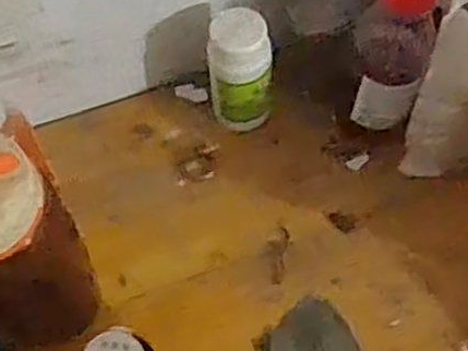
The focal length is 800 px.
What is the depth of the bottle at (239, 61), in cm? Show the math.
Endpoints: (239, 6), (239, 132)
Physical size ≈ 8.3 cm
Size in the image = 132 - 6 = 126 px
Depth = focal length * physical size / size in the image = 800 * 8.3 / 126 = 52.7 cm
